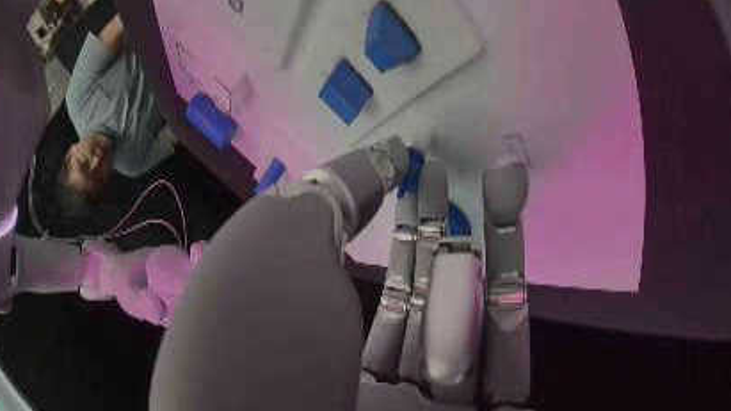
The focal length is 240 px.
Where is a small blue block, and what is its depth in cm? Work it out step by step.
Position in the image: (345, 93)
Edges: (329, 75), (362, 107)
Apparent size = √((362 - 329)² + (107 - 75)²) = 46 px
Real size ≈ 2.1 cm
Distance = focal length · real size / apparent size = 240 · 2.1 / 46 = 11.0 cm
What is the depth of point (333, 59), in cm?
11.5
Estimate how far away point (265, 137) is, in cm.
24.9
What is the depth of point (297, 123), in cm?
19.1
